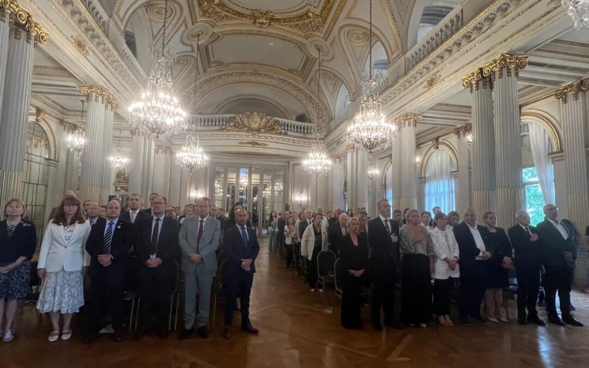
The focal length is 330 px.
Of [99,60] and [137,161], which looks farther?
[137,161]

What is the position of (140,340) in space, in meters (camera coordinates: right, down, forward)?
(-1.54, 1.56, 3.33)

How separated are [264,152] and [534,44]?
34.2 feet

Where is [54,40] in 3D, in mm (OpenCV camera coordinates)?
(-3851, -2308, 5348)

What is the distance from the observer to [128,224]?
351 centimetres

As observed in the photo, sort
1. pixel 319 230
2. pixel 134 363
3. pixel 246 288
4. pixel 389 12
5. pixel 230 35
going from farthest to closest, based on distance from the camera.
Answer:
pixel 230 35 > pixel 389 12 > pixel 319 230 > pixel 246 288 > pixel 134 363

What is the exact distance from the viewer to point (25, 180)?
356 inches

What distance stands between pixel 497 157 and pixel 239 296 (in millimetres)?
4699

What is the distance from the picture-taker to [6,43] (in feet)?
13.8

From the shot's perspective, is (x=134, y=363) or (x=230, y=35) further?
(x=230, y=35)

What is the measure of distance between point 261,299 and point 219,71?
11.6m

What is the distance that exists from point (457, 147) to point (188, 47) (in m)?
9.54

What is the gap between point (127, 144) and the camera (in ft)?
44.5

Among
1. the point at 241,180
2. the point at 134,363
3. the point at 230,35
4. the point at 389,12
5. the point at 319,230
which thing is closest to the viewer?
the point at 134,363

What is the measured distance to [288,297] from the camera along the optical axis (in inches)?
204

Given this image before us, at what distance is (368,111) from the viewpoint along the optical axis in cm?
629

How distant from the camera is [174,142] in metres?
13.8

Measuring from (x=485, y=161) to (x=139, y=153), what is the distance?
8610mm

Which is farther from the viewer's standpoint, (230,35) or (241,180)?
(241,180)

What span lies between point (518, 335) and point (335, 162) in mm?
11177

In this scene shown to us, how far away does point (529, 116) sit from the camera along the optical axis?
824 centimetres

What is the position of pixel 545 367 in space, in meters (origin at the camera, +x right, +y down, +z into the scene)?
(2.21, 1.61, 2.93)

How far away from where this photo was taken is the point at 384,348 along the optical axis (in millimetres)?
3258
